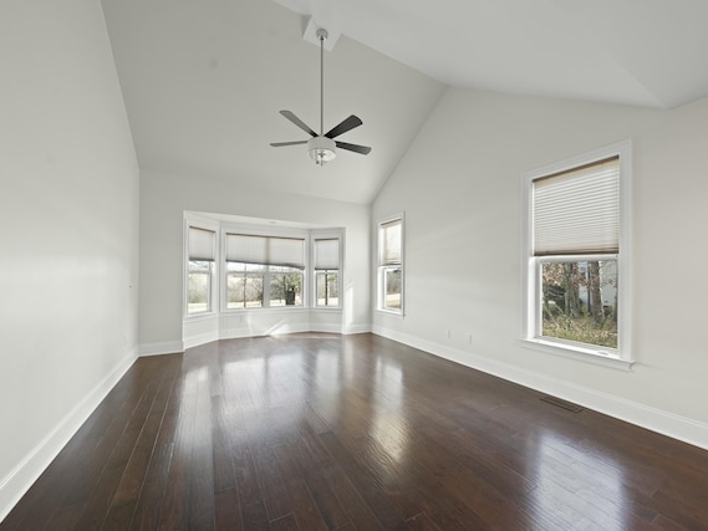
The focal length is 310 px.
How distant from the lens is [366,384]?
357 cm

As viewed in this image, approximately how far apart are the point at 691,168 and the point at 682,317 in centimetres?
117

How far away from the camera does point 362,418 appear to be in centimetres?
275

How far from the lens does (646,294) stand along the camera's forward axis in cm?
263

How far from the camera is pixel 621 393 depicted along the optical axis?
274cm

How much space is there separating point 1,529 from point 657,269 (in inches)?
182

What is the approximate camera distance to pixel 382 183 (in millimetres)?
6139

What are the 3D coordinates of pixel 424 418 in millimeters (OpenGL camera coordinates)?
(636, -1372, -2759)

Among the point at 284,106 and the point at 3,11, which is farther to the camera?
the point at 284,106

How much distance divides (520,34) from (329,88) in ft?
7.72

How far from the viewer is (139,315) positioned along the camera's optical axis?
183 inches

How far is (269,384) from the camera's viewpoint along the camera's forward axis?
3.55 meters

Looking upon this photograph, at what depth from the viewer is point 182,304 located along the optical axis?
4990 millimetres

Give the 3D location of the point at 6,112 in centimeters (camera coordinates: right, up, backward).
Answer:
(-191, 84, -169)

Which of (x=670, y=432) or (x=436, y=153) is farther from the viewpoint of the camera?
(x=436, y=153)

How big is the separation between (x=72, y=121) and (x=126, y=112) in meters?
1.83

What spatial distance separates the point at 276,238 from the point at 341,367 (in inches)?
133

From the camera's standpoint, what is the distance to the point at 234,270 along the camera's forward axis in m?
6.11

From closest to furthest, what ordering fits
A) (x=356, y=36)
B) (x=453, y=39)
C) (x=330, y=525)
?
1. (x=330, y=525)
2. (x=453, y=39)
3. (x=356, y=36)

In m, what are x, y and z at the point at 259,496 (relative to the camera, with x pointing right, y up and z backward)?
(-0.55, -1.34, -1.78)

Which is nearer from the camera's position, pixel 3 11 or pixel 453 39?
pixel 3 11

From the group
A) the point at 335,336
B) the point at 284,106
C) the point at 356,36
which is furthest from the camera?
the point at 335,336

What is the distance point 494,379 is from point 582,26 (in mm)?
3442
